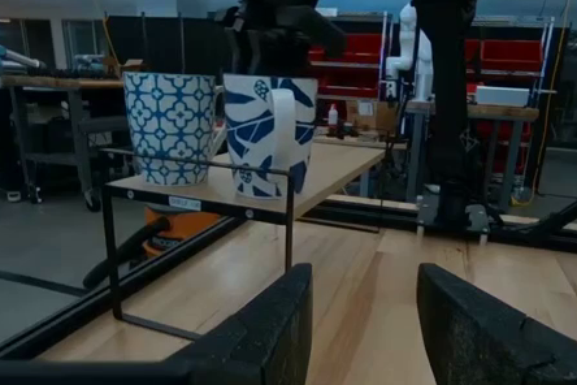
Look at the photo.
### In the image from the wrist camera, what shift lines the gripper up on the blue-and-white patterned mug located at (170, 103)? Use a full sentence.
Lining the jaws up with the blue-and-white patterned mug located at (170, 103) requires a translation of 161 millimetres left and 20 millimetres up.

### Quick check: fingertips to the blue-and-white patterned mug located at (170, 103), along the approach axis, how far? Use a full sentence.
Ignoring sideways offset, the blue-and-white patterned mug located at (170, 103) is ahead of the fingertips along the approach axis by 298 millimetres.

